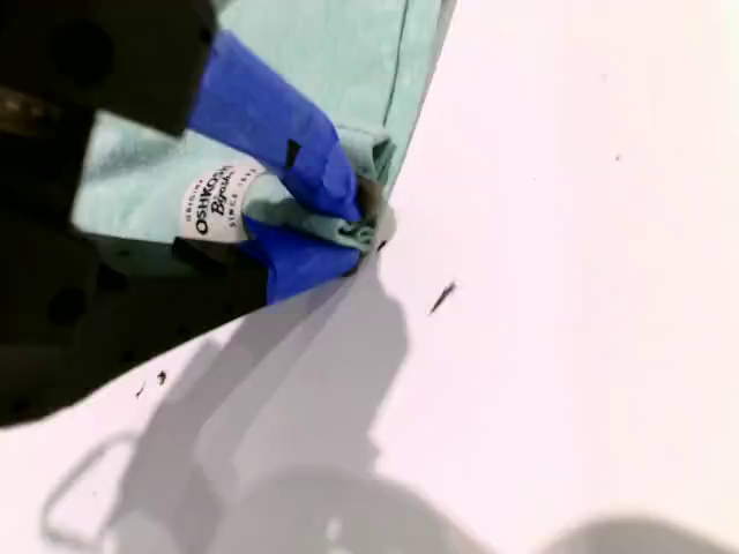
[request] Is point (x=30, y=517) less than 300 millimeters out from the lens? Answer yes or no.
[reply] yes
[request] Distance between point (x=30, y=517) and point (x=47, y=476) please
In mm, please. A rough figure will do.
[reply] They're about 11 millimeters apart.
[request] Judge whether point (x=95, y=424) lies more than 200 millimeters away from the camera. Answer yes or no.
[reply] no
